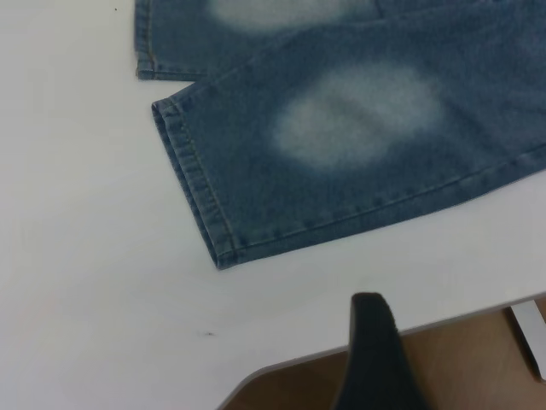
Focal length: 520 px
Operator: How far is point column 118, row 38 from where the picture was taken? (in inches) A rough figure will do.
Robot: I'd estimate 18 inches.
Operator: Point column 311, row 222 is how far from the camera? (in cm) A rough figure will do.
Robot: The depth is 40 centimeters.
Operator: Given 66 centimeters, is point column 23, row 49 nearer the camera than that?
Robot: yes
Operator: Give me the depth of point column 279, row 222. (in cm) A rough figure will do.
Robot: I'd estimate 40 centimeters.
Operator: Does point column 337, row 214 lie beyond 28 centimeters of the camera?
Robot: yes
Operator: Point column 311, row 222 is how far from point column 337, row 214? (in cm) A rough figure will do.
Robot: It's about 2 centimeters.
